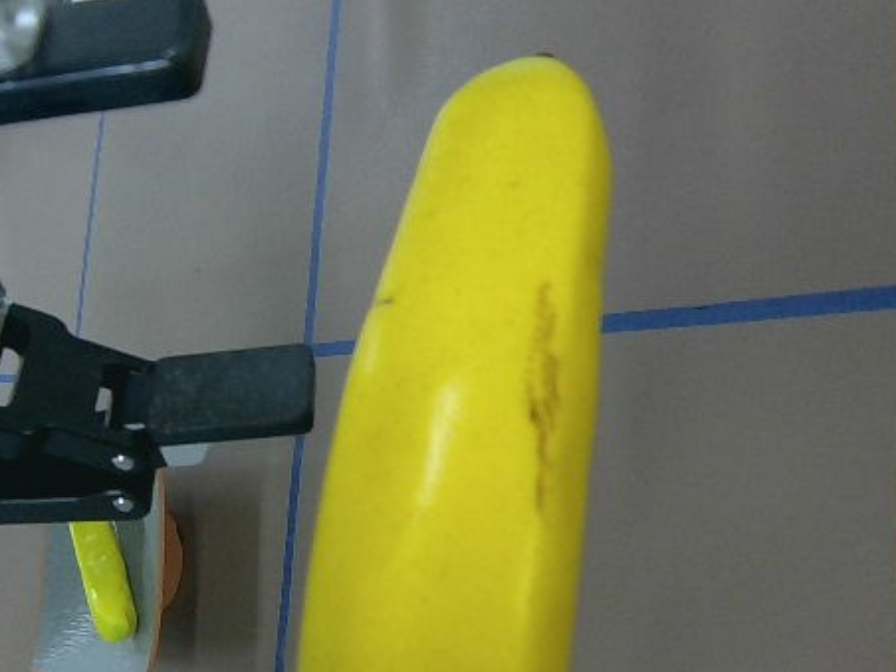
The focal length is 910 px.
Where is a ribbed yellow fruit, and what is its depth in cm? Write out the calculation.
Position in the image: (448, 534)
Endpoints: (331, 452), (587, 478)
Size in the image = sqrt((587 - 331)^2 + (478 - 452)^2) = 257 px
Real size: about 3.6 cm
Distance from the camera = focal length * real size / size in the image = 910 * 3.6 / 257 = 12.7 cm
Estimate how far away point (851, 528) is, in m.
0.381
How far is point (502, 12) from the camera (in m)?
0.567
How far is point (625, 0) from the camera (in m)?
0.499
